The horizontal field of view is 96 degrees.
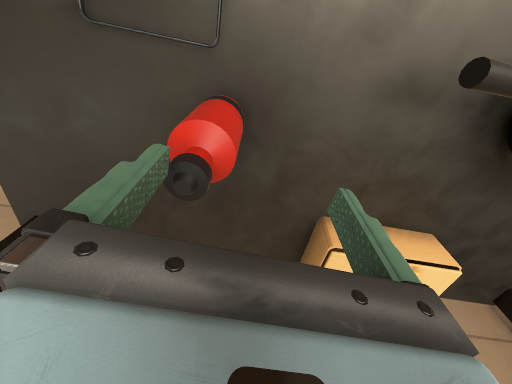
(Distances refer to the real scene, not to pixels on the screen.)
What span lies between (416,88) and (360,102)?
0.061 metres

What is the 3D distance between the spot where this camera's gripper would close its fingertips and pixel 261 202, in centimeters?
20.5

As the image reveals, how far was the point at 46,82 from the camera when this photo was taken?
0.893 feet

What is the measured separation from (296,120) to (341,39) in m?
0.093

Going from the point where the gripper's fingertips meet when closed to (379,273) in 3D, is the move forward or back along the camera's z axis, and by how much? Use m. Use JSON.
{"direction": "back", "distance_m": 0.052}

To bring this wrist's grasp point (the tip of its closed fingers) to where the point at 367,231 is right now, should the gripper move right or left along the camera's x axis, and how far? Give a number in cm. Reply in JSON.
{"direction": "right", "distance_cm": 5.8}

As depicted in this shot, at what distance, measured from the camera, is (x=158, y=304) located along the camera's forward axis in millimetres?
48

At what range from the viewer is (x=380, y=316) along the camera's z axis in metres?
0.060

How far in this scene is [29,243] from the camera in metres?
0.063

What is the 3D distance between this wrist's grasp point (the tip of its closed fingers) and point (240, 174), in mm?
181

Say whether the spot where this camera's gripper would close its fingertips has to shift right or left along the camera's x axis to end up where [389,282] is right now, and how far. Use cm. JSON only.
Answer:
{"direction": "right", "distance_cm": 4.2}

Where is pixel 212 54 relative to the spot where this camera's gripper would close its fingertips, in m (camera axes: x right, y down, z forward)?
(-0.046, -0.142, 0.099)

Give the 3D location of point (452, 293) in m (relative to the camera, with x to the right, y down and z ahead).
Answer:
(0.394, 0.204, 0.463)

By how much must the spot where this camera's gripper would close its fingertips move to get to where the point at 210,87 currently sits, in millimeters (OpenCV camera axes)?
(-52, -115, 117)

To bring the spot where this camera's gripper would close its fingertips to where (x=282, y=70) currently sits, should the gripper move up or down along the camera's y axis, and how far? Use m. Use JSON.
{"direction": "up", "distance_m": 0.128}

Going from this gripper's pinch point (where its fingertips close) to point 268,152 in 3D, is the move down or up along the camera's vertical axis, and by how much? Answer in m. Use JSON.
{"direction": "up", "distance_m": 0.046}

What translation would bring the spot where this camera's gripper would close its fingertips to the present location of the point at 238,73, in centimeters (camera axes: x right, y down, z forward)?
(-1.9, -12.6, 10.8)

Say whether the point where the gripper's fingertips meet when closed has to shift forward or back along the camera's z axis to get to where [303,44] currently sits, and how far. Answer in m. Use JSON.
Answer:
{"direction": "forward", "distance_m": 0.091}

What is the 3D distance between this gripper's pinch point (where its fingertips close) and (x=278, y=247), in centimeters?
27.9

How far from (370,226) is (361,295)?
0.065m
